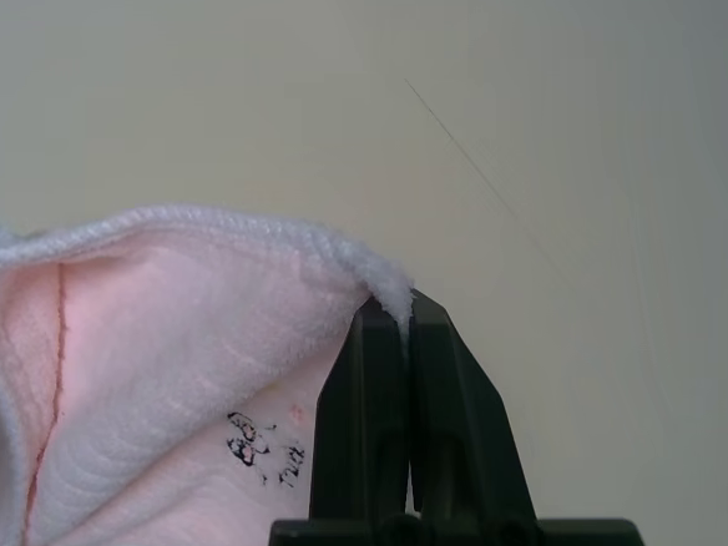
[request] Based on this photo, what's the distance between the surface at (236, 147) and the surface at (138, 124) (inches)?
[reply] around 2.1 inches
[request] Distance of the surface at (158, 107) relative to the surface at (165, 126) (inches)?
[reply] around 0.4 inches
[request] I need to know if the surface at (253, 147) is closer than 26 inches to the camera.
[reply] yes
[request] Estimate depth: the surface at (138, 124). [inches]
[reply] around 10.4 inches
[request] The surface at (660, 463) and the surface at (165, 126): which is further from the camera?
[reply] the surface at (660, 463)
[request] how far is it the surface at (660, 463) to the surface at (208, 105)
[inches]
[reply] around 14.1 inches
